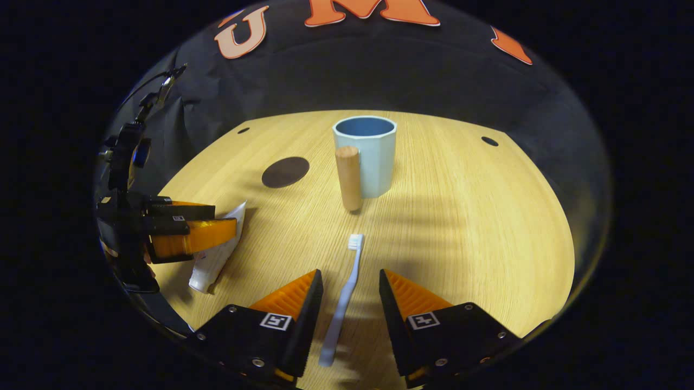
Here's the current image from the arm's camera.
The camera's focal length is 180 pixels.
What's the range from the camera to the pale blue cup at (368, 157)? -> Approx. 181 millimeters
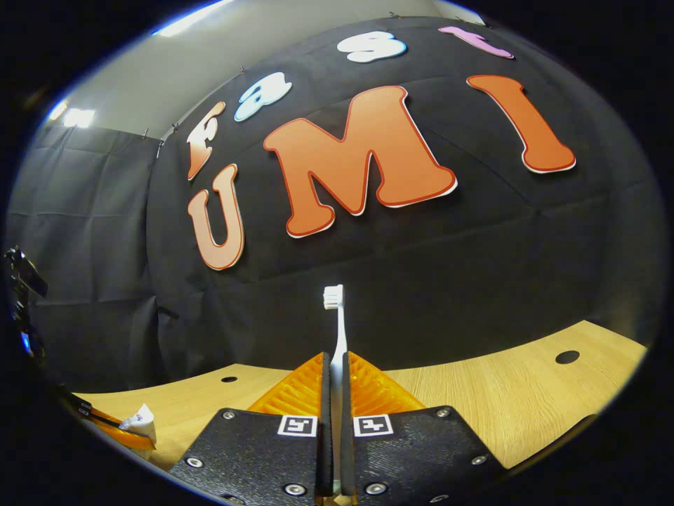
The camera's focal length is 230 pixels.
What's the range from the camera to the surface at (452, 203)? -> Approx. 366 millimeters
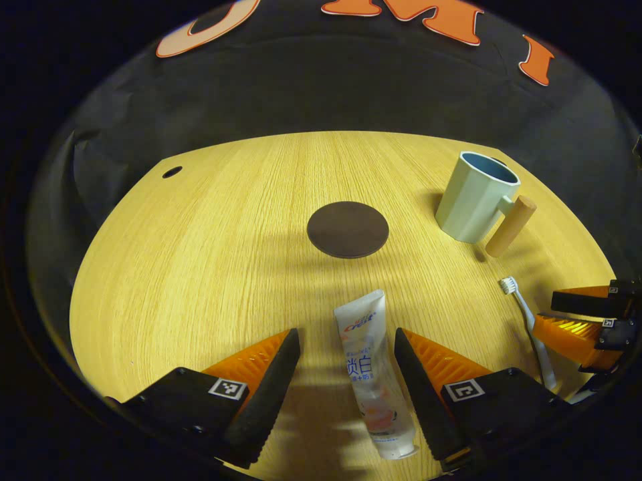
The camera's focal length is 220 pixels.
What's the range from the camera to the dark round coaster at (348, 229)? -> Approx. 218 millimeters
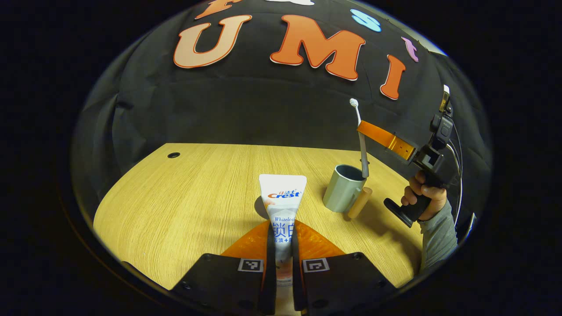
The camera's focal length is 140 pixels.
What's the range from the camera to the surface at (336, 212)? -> Approx. 303 millimeters
